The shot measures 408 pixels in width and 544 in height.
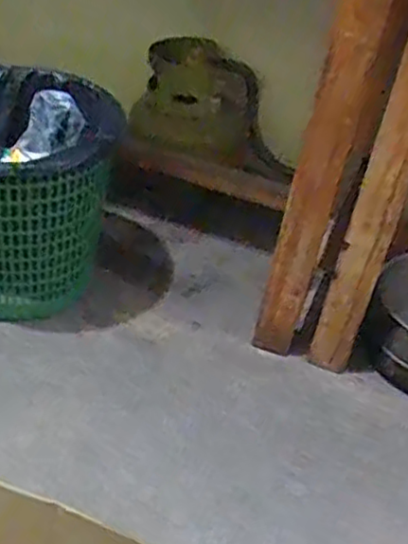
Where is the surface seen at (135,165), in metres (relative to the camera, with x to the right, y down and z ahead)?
(-0.130, -0.201, 1.346)

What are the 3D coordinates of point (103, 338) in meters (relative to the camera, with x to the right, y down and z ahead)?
(-0.168, 0.112, 1.163)

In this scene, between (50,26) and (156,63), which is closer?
(156,63)

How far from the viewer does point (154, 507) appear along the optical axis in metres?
0.93

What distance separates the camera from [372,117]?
0.91m

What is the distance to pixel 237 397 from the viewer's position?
3.594ft

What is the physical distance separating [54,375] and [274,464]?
365mm

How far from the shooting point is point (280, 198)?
52.35 inches

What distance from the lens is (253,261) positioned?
4.616 feet

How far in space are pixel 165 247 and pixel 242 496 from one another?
570 millimetres

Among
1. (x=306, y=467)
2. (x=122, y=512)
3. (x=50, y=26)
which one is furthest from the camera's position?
(x=50, y=26)

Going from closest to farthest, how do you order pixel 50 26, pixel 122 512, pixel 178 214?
pixel 122 512 < pixel 178 214 < pixel 50 26

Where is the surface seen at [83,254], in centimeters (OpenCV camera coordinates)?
(-19.6, -2.8, 114.0)

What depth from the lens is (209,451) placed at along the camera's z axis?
1008mm

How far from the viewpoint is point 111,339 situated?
3.810ft

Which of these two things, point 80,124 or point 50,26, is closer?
point 80,124

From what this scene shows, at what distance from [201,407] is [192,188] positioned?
1.546ft

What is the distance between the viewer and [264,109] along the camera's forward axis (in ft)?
5.20

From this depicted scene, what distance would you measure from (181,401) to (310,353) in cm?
24.3

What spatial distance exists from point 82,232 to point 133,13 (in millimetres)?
716

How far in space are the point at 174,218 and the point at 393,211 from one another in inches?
19.31

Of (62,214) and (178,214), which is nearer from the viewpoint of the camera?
(62,214)

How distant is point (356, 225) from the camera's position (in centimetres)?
107.0
